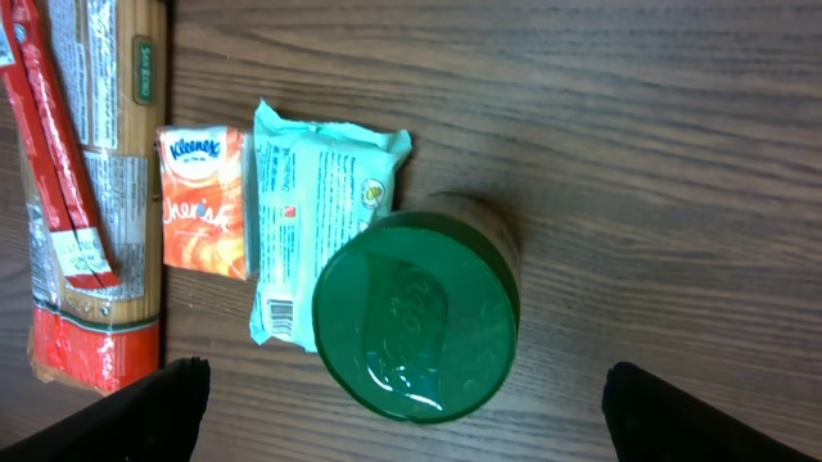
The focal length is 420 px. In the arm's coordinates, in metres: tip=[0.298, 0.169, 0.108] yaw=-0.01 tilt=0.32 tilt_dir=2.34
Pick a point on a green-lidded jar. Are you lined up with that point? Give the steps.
Green-lidded jar: pixel (418, 288)
Where the gripper would land: (432, 324)
Offset right in the image: about -0.004 m
Offset up in the image: about 0.011 m
Image right, in the arm's axes = (cos(yaw), sin(yaw)) = (cos(-0.01), sin(-0.01)) = (1.000, -0.010)
Image up, in the arm's axes = (-sin(yaw), cos(yaw)) = (0.010, 1.000)
Move = offset right * image right + offset up * image up = -0.004 * (1.000, -0.010) + 0.011 * (0.010, 1.000) = (-0.004, 0.011) m
Target = tip + move = (0.298, 0.169) + (-0.004, 0.011) = (0.294, 0.180) m
Length of the move = sqrt((-0.004)^2 + 0.011^2) = 0.012 m
Lined up (within 0.02 m)? 0.012 < 0.02, so yes
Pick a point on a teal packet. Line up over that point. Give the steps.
Teal packet: pixel (329, 162)
Where the gripper would land: (432, 324)
Offset right in the image: about -0.056 m
Offset up in the image: about 0.045 m
Image right, in the arm's axes = (cos(yaw), sin(yaw)) = (cos(-0.01), sin(-0.01)) = (1.000, -0.010)
Image up, in the arm's axes = (-sin(yaw), cos(yaw)) = (0.010, 1.000)
Move = offset right * image right + offset up * image up = -0.056 * (1.000, -0.010) + 0.045 * (0.010, 1.000) = (-0.056, 0.046) m
Target = tip + move = (0.298, 0.169) + (-0.056, 0.046) = (0.242, 0.215) m
Length of the move = sqrt((-0.056)^2 + 0.046^2) = 0.072 m
Already lined up (within 0.02 m)? 0.072 >= 0.02, so no
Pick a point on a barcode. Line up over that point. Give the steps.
Barcode: pixel (278, 307)
Where the gripper would land: (432, 324)
Offset right in the image: about -0.091 m
Offset up in the image: about -0.029 m (measured in the arm's xy plane; from this camera angle, the point appears above the landing spot)
Image right, in the arm's axes = (cos(yaw), sin(yaw)) = (cos(-0.01), sin(-0.01)) = (1.000, -0.010)
Image up, in the arm's axes = (-sin(yaw), cos(yaw)) = (0.010, 1.000)
Move = offset right * image right + offset up * image up = -0.091 * (1.000, -0.010) + (-0.029) * (0.010, 1.000) = (-0.091, -0.028) m
Target = tip + move = (0.298, 0.169) + (-0.091, -0.028) = (0.207, 0.141) m
Length of the move = sqrt((-0.091)^2 + (-0.028)^2) = 0.095 m
Already lined up (within 0.02 m)? 0.095 >= 0.02, so no
